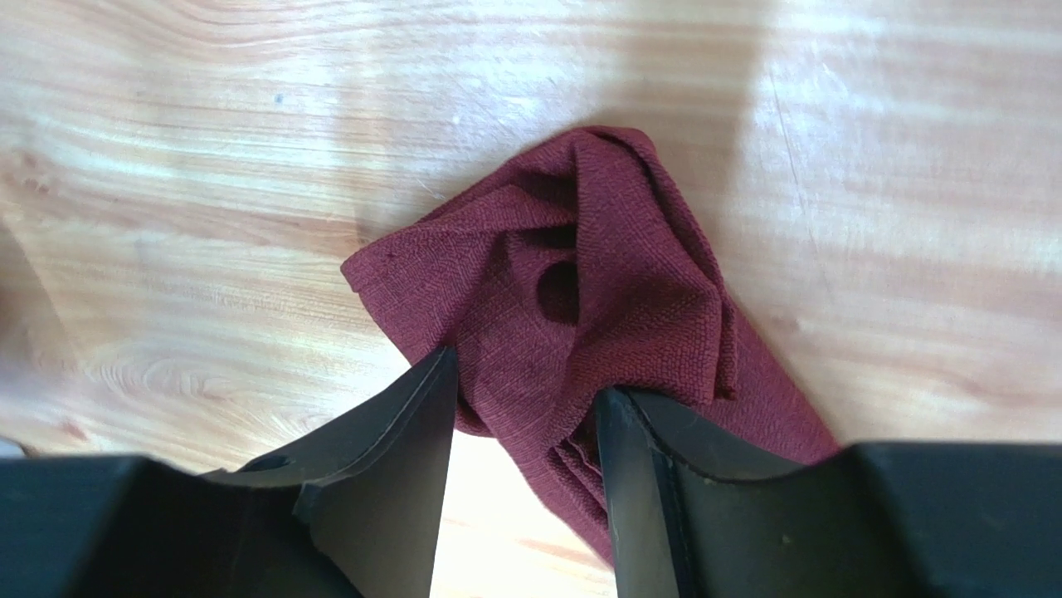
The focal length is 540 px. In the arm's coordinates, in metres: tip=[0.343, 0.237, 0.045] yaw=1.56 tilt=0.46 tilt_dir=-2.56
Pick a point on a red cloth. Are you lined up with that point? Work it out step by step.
Red cloth: pixel (551, 275)
Going straight down, the gripper lands at: (533, 335)
Offset right in the picture ≈ 0.004 m
Offset up in the picture ≈ 0.017 m
Picture right, in the arm's axes = (cos(yaw), sin(yaw)) = (cos(1.56), sin(1.56)) = (0.011, 1.000)
Picture up, in the arm's axes = (-sin(yaw), cos(yaw)) = (-1.000, 0.011)
Move = offset right × picture right + offset up × picture up = 0.004 × (0.011, 1.000) + 0.017 × (-1.000, 0.011) = (-0.017, 0.004) m
Goal = tip + move = (0.343, 0.237) + (-0.017, 0.004) = (0.326, 0.241) m
Length of the move = √((-0.017)² + 0.004²) = 0.017 m
Lined up (within 0.02 m)? 0.017 < 0.02, so yes
